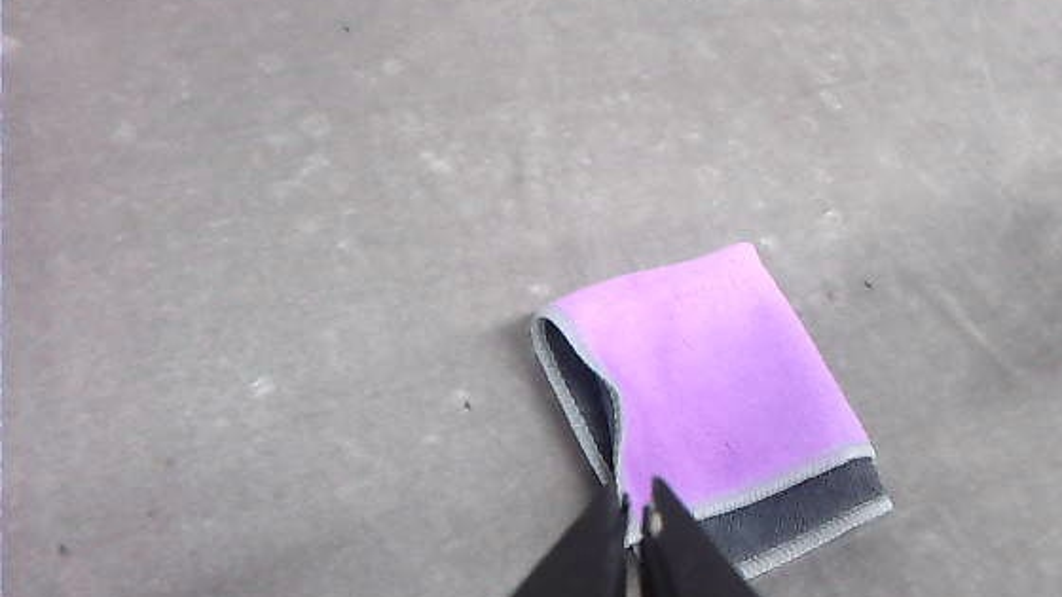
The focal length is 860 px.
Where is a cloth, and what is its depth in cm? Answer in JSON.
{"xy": [689, 376], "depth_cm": 37.5}
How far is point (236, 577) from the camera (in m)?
0.30
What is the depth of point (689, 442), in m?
0.36
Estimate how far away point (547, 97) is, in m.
0.48
